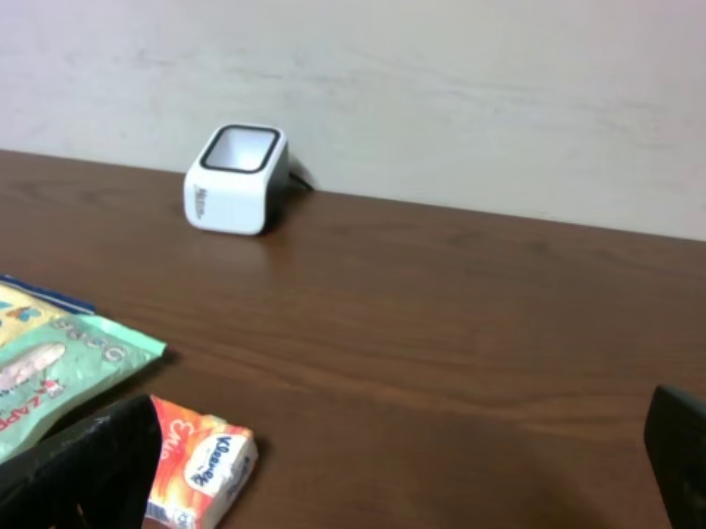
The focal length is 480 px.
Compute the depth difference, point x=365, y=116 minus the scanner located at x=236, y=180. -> 74 mm
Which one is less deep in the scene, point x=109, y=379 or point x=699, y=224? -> point x=109, y=379
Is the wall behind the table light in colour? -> Yes, it is.
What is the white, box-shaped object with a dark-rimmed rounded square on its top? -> It appears to be a desktop barcode scanner.
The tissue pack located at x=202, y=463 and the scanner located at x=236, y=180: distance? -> 291 mm
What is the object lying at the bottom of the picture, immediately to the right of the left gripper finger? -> It is a small orange and white Kleenex tissue pack.
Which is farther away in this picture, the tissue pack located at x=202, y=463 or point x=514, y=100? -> point x=514, y=100
